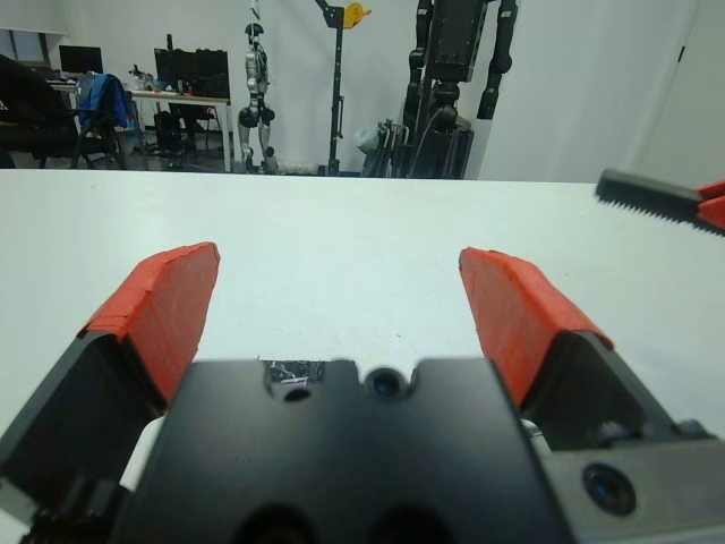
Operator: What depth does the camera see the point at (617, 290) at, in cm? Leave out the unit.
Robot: 34
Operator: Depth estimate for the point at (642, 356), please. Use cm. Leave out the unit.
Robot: 25
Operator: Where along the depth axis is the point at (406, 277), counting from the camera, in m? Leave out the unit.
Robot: 0.33
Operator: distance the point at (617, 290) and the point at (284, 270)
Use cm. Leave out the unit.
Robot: 34
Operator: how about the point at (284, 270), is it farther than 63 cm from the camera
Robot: nope
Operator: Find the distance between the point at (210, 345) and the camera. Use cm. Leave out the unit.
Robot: 22
